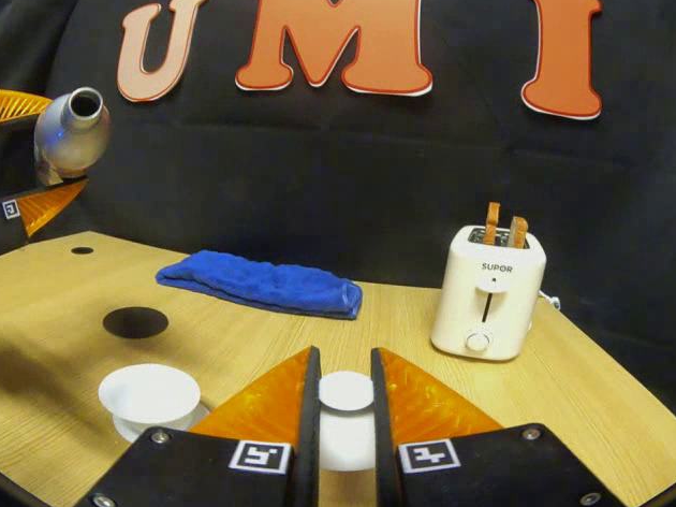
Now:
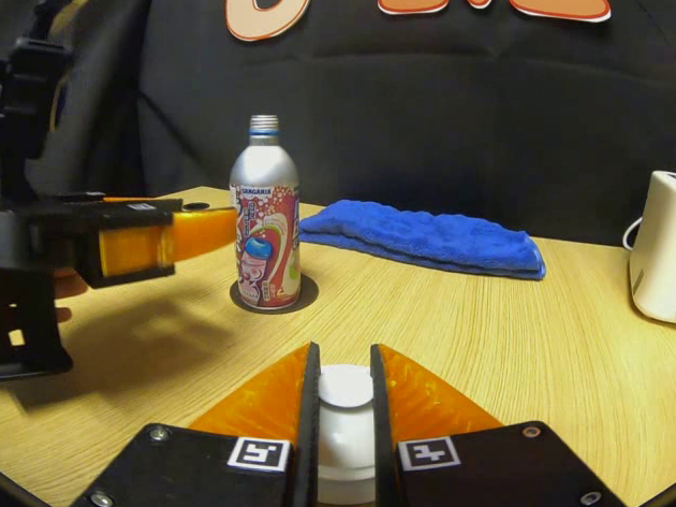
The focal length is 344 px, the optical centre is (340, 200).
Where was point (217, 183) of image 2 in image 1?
[101, 229]
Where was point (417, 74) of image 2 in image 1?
[261, 144]
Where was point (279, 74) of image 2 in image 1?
[154, 136]
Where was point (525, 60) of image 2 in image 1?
[351, 133]
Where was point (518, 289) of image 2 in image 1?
[330, 327]
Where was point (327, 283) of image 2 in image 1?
[175, 319]
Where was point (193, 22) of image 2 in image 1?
[90, 75]
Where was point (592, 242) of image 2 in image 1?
[419, 285]
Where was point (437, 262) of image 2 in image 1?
[266, 304]
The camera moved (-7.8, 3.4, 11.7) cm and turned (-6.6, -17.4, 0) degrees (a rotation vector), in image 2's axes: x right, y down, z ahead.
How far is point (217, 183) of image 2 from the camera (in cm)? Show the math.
Same point in image 1: (101, 229)
Lens distortion: too large to triangulate
Estimated depth ~ 77.3 cm
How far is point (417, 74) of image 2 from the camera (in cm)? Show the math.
Same point in image 1: (261, 144)
Lens distortion: too large to triangulate
Estimated depth ~ 49.1 cm
